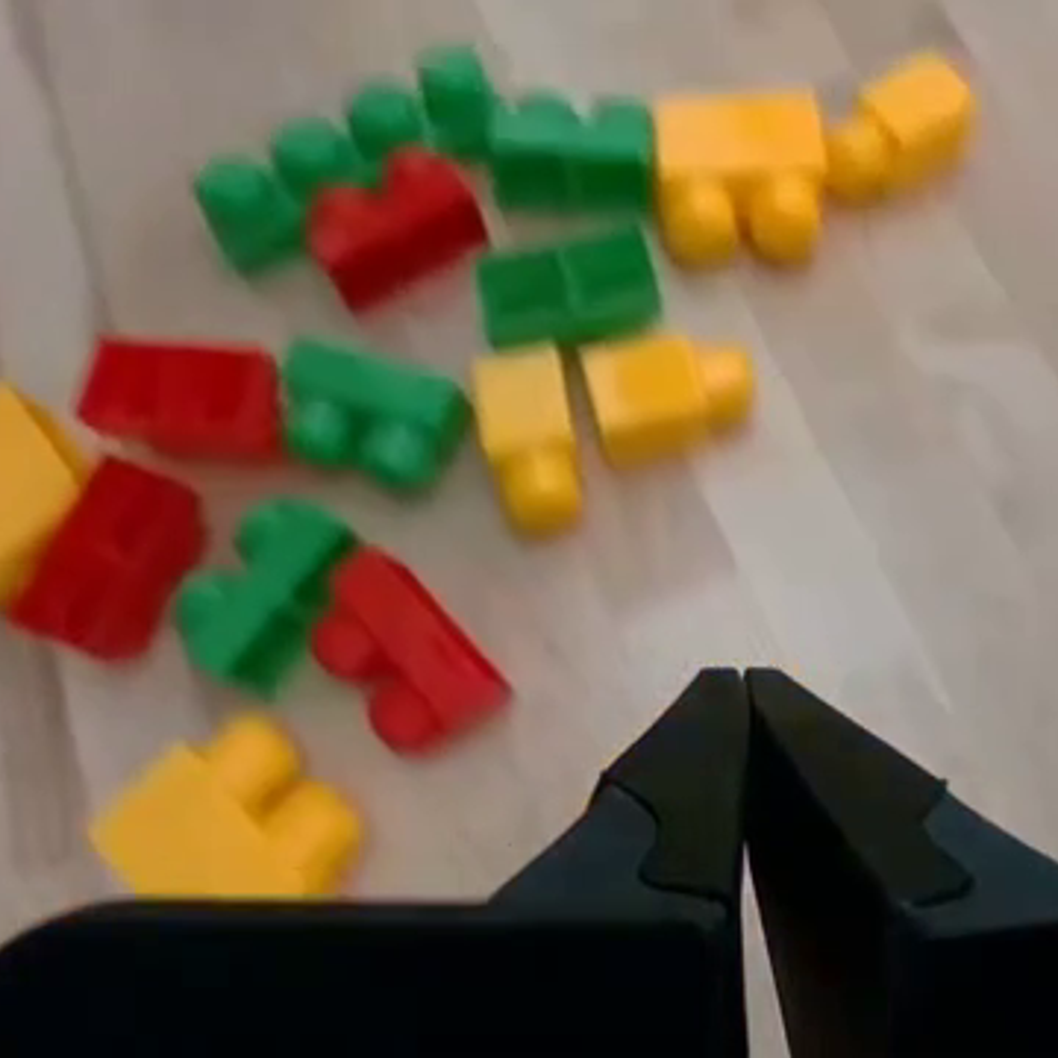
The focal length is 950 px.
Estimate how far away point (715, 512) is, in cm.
34.3
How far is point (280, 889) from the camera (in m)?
0.278
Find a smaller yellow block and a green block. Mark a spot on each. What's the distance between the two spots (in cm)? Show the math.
Smaller yellow block: at (668, 383), depth ≈ 32.7 cm
Green block: at (374, 412), depth ≈ 33.0 cm
Offset in the image plane ≈ 10.2 cm
Depth offset = 33.0 - 32.7 = 0.3 cm
Distance = sqrt(offset in the image plane^2 + depth offset^2) = sqrt(10.2^2 + 0.3^2) = 10.2 cm
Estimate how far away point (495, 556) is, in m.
0.341
